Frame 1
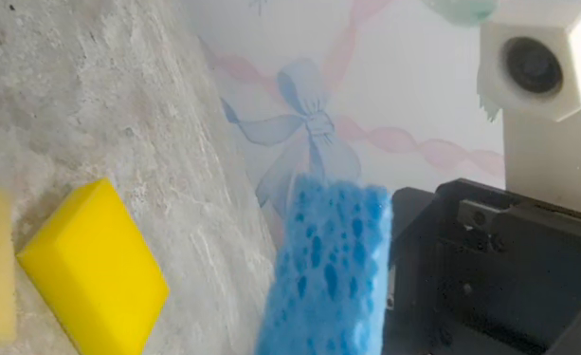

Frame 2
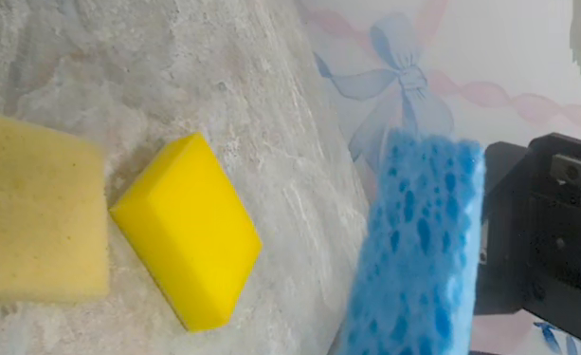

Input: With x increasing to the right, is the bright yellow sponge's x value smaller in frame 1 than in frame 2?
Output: Yes
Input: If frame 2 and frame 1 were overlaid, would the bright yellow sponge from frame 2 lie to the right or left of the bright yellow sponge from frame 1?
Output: Right
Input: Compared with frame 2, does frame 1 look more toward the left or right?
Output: Right
